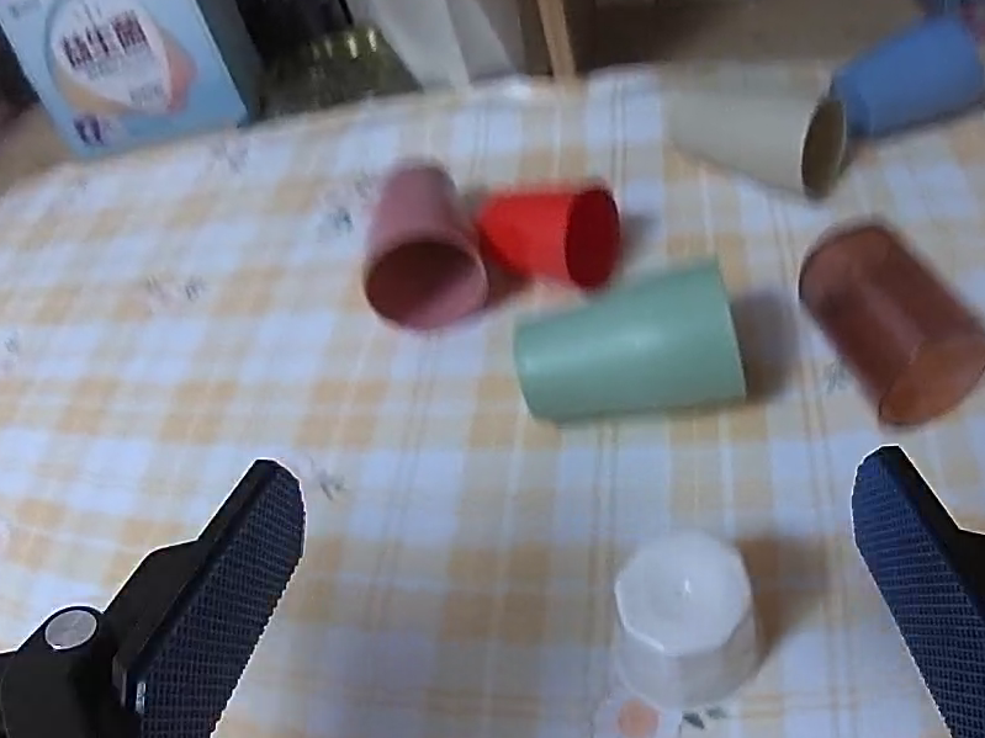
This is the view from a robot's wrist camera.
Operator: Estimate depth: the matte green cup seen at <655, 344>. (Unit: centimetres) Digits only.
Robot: 34
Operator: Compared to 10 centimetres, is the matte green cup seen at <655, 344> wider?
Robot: No
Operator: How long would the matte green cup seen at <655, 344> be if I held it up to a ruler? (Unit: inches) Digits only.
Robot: 4
